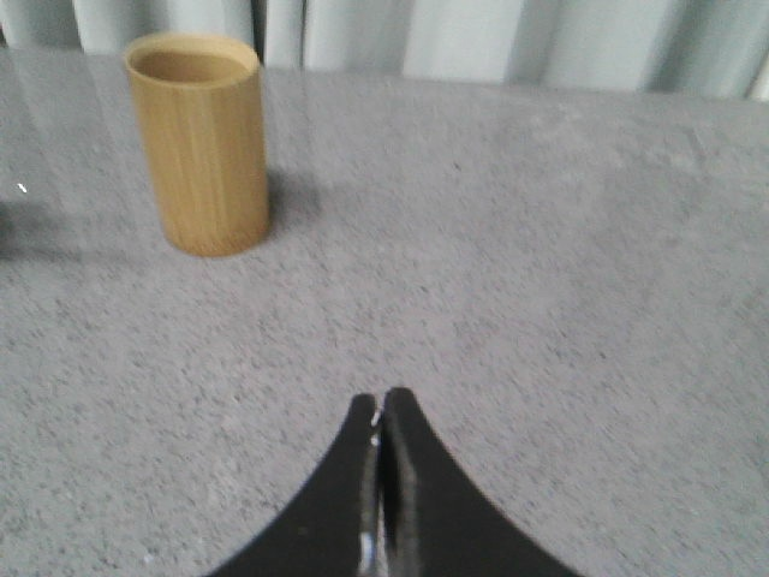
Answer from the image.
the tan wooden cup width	7.5 cm
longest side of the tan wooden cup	14.4 cm
